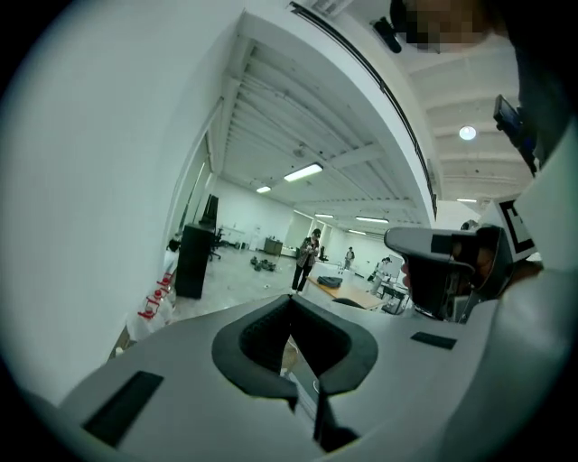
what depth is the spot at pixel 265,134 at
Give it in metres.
around 2.196 m
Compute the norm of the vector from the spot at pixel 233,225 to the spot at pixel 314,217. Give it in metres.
around 3.273 m
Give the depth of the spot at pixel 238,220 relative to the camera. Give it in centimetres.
around 515.8 cm
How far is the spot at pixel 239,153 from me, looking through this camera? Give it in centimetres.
around 322.9 cm
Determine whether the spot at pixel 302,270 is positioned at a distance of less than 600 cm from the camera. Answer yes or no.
yes
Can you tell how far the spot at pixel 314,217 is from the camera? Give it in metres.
around 5.594 m
